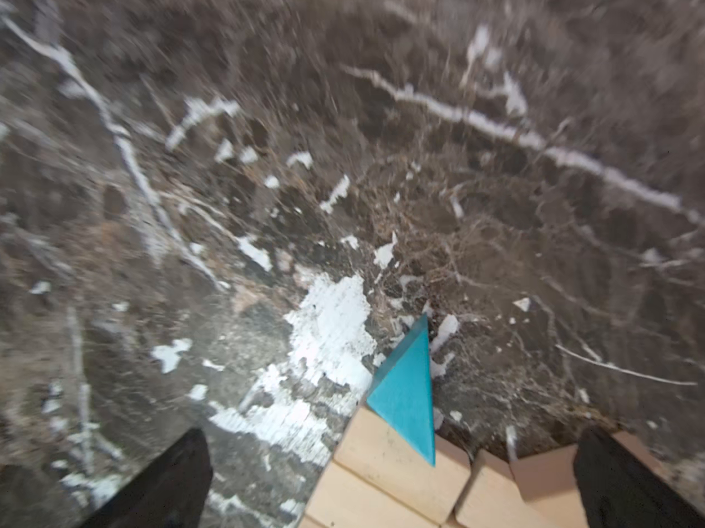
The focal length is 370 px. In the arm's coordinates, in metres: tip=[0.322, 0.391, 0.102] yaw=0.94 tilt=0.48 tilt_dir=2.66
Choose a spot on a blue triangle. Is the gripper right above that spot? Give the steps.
Blue triangle: pixel (401, 390)
Spot straight below the gripper: (406, 366)
Error right in the image ≈ -0.002 m
Error up in the image ≈ -0.010 m
Image right, in the arm's axes = (cos(yaw), sin(yaw)) = (cos(0.94), sin(0.94)) = (0.590, 0.808)
Image up, in the arm's axes = (-sin(yaw), cos(yaw)) = (-0.808, 0.590)
Move = error right × image right + error up × image up = -0.002 × (0.590, 0.808) + (-0.010) × (-0.808, 0.590) = (0.007, -0.008) m
Target = tip + move = (0.322, 0.391) + (0.007, -0.008) = (0.329, 0.383) m
Distance to move = √(0.007² + (-0.008)²) = 0.011 m
Lined up (within 0.02 m)? 0.011 < 0.02, so yes
